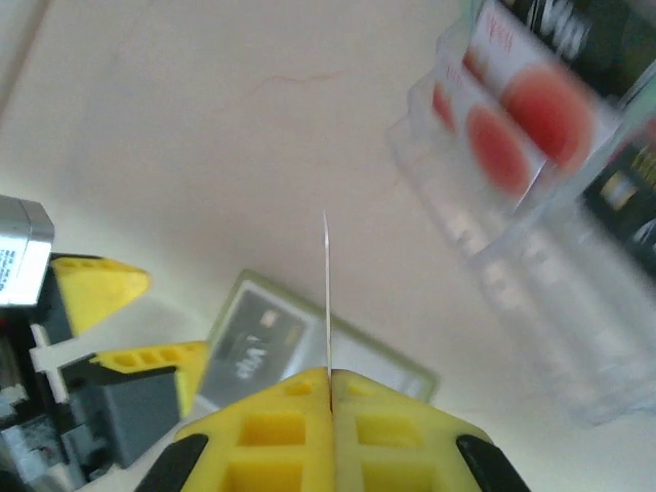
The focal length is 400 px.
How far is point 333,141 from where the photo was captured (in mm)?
312

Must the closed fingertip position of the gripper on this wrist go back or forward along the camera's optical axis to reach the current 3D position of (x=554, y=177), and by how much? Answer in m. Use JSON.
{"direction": "forward", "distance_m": 0.091}

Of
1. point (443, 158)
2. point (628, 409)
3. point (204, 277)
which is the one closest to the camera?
point (628, 409)

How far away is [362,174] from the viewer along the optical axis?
0.297m

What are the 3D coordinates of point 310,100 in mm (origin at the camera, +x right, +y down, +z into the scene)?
(-13, -119, 329)

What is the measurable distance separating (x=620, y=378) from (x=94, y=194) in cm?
46.9

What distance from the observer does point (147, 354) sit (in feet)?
0.685

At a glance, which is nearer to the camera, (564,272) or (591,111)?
(591,111)

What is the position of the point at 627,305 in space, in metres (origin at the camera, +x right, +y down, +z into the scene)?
(0.161, 0.032, 0.213)

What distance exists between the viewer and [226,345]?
0.974 ft

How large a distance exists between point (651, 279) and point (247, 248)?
0.845 feet

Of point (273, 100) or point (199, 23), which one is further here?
point (199, 23)

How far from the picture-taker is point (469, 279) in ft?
0.827

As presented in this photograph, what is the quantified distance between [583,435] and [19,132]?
65.3 centimetres

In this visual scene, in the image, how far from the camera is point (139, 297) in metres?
0.367

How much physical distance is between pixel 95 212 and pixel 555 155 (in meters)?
0.416

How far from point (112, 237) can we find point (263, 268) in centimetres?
18.4

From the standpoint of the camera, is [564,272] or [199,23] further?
[199,23]

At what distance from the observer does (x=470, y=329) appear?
0.246m

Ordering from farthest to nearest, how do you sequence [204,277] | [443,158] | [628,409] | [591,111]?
[204,277] > [443,158] > [628,409] > [591,111]

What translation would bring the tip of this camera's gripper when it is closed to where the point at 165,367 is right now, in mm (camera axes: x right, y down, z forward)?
(-83, 28, 109)

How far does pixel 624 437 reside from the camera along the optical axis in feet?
0.677

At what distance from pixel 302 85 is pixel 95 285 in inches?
8.71

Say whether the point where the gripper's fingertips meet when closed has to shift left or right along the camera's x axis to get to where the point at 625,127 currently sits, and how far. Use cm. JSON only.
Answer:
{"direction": "right", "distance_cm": 11.5}

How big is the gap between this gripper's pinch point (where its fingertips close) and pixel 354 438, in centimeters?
3.1

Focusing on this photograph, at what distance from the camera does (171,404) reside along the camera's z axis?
0.206 metres

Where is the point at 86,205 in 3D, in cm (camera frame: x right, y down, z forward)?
(-25.4, -4.3, 42.4)
